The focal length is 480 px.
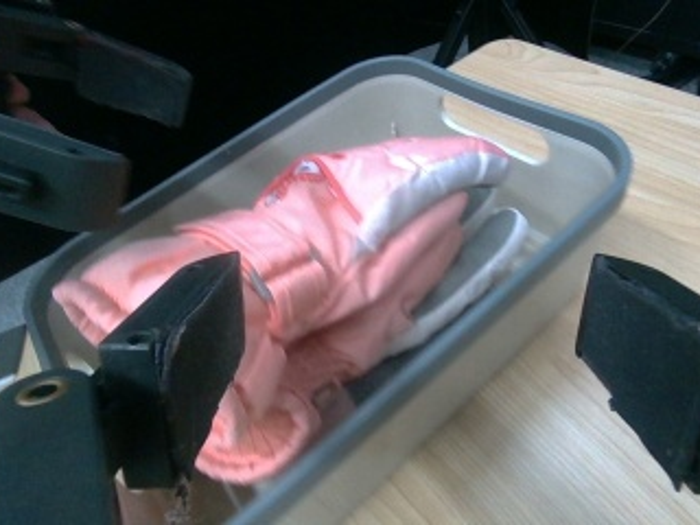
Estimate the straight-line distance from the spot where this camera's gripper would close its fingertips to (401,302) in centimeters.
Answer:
9.1

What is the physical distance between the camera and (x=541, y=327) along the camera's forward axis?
25.5cm

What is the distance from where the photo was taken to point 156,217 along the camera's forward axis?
283mm

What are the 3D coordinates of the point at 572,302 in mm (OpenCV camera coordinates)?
(127, 23, 267)

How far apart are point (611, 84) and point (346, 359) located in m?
0.344

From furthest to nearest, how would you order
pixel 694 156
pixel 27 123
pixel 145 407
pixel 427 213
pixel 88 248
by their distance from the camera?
pixel 694 156 → pixel 88 248 → pixel 427 213 → pixel 27 123 → pixel 145 407

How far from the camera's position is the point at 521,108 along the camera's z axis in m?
0.251

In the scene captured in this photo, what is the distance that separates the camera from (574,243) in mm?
194

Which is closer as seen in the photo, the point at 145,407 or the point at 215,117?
the point at 145,407

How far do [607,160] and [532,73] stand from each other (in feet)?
0.773

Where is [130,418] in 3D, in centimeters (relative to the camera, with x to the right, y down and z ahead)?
(-3.0, 2.2, 6.7)

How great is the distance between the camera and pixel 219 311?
0.084 metres

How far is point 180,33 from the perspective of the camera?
1019 mm

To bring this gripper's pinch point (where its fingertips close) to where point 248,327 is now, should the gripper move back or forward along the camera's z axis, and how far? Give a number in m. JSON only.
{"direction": "forward", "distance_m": 0.026}

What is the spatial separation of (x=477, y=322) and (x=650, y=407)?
0.328 ft

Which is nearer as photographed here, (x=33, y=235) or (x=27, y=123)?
(x=27, y=123)

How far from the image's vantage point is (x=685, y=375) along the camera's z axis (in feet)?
0.224

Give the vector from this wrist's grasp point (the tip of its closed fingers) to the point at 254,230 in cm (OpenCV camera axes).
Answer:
(-4.5, -1.7, 5.1)

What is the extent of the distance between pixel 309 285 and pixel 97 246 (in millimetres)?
175

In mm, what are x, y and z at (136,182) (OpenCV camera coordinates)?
(-511, -192, 1156)

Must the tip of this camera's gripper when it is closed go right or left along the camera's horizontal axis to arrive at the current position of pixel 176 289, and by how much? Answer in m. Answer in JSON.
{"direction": "left", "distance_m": 0.042}

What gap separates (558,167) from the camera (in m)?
0.254

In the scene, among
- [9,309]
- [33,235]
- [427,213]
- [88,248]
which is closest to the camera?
[427,213]

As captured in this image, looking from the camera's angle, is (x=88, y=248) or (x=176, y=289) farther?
(x=88, y=248)

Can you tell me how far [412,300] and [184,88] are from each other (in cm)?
12.8

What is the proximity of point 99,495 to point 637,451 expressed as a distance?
234 millimetres

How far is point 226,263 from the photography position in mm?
92
